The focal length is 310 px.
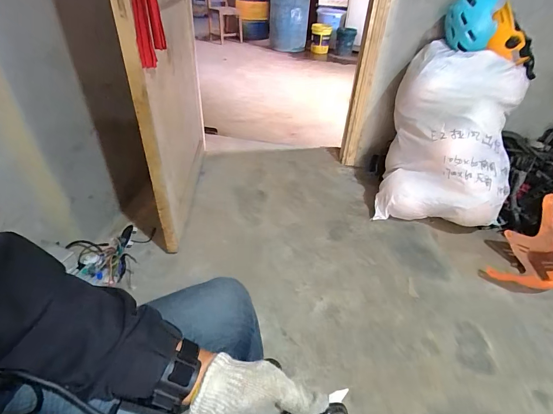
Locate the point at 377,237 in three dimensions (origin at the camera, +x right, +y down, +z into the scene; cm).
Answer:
(41.6, 12.5, 128.0)

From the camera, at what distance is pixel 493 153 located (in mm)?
1091

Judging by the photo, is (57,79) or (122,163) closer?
(57,79)

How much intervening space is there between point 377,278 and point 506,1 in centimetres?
102.1

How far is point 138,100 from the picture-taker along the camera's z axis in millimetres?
807

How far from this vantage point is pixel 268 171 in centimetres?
160.6

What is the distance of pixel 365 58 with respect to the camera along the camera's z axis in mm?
1283

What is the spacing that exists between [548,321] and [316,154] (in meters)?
1.18

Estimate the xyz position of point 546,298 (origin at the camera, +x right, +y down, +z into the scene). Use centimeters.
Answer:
(96.1, 32.8, 110.1)

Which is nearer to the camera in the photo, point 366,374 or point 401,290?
point 366,374

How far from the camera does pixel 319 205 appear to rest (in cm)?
143.2

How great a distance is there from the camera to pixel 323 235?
4.180 ft

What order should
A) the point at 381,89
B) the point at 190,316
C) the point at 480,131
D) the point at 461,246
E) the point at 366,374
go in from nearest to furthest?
1. the point at 190,316
2. the point at 366,374
3. the point at 480,131
4. the point at 461,246
5. the point at 381,89

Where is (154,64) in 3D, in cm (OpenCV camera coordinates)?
(-31.9, -37.3, 80.8)

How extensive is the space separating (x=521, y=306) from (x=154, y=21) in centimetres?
143.0

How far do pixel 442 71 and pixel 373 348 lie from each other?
3.143 ft

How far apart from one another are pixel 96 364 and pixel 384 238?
3.789 feet

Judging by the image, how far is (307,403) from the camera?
33.8cm

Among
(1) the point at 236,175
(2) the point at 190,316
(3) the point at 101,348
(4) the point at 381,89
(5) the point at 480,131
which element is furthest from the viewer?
(1) the point at 236,175

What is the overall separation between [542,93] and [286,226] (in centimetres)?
123.3

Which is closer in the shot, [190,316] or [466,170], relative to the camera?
[190,316]

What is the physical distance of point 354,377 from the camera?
0.83m

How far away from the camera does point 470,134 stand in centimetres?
106.3
